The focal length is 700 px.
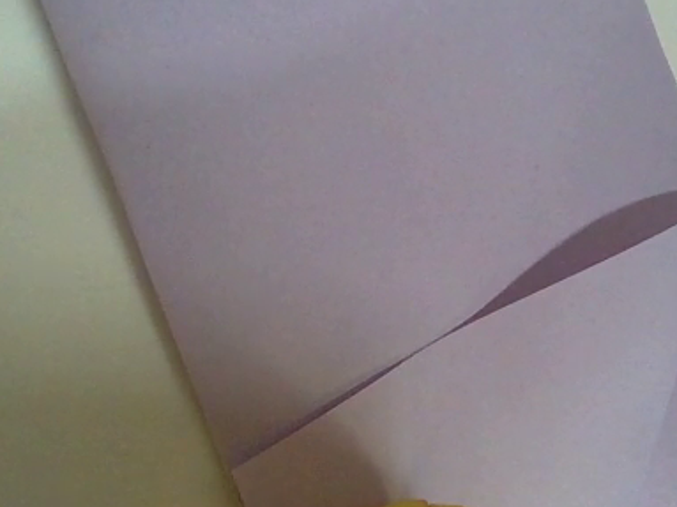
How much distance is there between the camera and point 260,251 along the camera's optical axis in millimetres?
85

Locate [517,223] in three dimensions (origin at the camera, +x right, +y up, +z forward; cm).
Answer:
(2.7, 0.5, 10.6)

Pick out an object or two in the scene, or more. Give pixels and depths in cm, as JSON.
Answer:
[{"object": "sheet", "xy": [380, 124], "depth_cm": 9.5}]

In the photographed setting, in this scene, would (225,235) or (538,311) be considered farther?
(538,311)

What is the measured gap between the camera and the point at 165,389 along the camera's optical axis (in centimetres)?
7.9

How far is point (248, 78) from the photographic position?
0.09 meters

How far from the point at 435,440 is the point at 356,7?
2.35 inches

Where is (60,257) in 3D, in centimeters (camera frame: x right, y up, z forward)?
(-2.8, 0.0, 7.5)

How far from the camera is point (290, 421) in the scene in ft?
0.28

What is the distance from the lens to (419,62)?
3.87 inches

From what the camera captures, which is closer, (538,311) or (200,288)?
(200,288)

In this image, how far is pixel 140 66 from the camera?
0.08 m

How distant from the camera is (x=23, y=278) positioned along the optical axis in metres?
0.07

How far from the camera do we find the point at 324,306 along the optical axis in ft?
0.29

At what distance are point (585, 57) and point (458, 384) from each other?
0.06 metres
